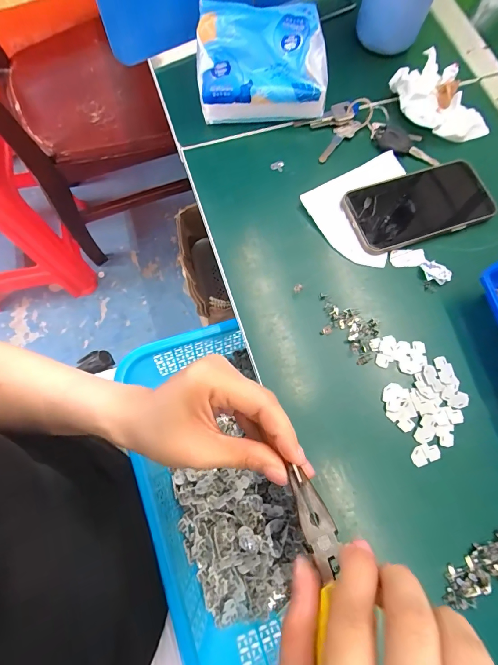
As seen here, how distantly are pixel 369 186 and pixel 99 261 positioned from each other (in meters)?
0.967

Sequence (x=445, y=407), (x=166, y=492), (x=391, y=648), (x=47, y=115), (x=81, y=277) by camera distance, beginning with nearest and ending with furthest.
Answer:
1. (x=391, y=648)
2. (x=445, y=407)
3. (x=166, y=492)
4. (x=47, y=115)
5. (x=81, y=277)

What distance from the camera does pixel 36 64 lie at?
83.9 centimetres

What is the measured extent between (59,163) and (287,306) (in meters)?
0.712

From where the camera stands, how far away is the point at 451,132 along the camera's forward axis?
0.407 m

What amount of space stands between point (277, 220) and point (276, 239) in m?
0.024

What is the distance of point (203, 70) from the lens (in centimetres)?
36.4

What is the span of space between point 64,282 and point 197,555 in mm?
883

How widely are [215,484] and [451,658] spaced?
33.5cm

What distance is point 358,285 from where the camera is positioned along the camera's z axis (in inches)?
14.29

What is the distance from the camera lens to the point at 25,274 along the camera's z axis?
971 mm

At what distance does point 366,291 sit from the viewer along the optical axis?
1.189 ft

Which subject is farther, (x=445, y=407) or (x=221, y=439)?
(x=445, y=407)

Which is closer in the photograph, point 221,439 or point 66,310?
point 221,439

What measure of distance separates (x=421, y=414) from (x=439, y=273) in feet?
0.481

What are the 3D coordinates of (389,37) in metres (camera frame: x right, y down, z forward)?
(0.182, -0.381, 0.452)

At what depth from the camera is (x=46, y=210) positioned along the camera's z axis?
119.9 centimetres

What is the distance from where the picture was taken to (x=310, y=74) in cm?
37.5

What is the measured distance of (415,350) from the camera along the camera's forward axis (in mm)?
343

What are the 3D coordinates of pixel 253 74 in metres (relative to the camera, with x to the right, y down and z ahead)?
(0.005, -0.284, 0.387)

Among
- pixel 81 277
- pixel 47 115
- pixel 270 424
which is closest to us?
pixel 270 424

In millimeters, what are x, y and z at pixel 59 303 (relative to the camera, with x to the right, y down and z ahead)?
(-604, -92, 1115)
